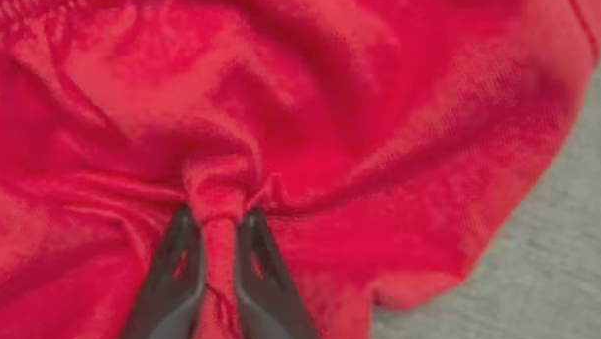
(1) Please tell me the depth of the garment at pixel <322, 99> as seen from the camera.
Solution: Somewhere near 0.107m.
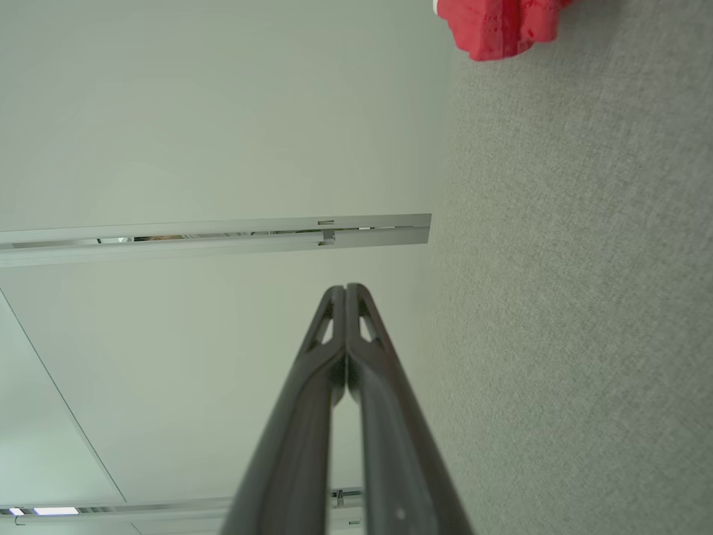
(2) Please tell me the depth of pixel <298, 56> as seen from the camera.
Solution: Somewhere near 0.629m.
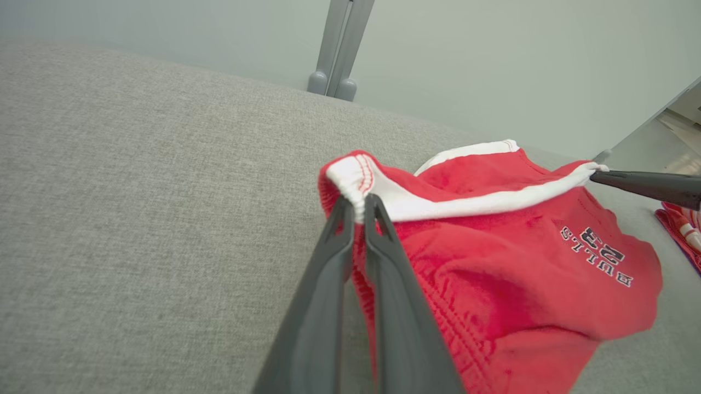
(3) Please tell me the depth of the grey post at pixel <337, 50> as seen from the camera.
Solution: Somewhere near 0.545m.
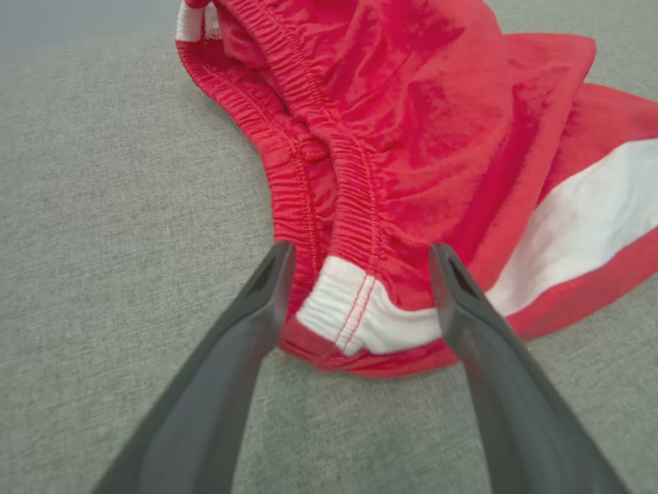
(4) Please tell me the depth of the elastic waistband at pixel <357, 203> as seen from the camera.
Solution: Somewhere near 0.119m.
